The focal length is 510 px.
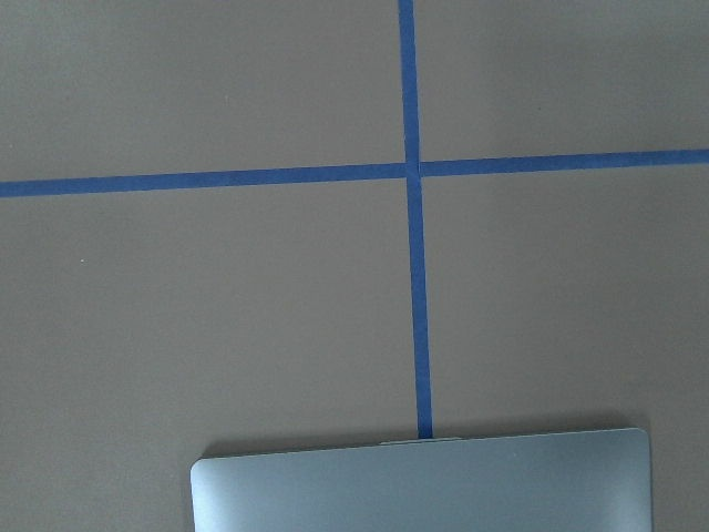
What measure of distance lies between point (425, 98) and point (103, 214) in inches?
8.96

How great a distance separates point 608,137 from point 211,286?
0.285 metres

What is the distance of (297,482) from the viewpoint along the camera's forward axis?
1.129ft

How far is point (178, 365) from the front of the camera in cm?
34.7

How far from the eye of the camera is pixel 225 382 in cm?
34.8

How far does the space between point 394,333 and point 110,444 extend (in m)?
0.208

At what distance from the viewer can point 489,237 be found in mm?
347

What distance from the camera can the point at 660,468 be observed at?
357 mm

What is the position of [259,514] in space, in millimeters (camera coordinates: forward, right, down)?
(345, -64, 165)

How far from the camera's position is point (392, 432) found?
0.351 m

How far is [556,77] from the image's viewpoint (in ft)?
1.126

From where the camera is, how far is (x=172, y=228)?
0.343 metres

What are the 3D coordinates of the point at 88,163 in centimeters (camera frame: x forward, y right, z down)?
(34.0, -17.6, -6.9)

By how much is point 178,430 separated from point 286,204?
0.170 meters

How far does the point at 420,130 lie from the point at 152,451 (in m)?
0.283

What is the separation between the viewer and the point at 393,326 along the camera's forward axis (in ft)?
1.143

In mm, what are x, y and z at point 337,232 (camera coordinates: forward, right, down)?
(345, -12, -24)

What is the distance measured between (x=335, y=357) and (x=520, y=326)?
0.418 ft
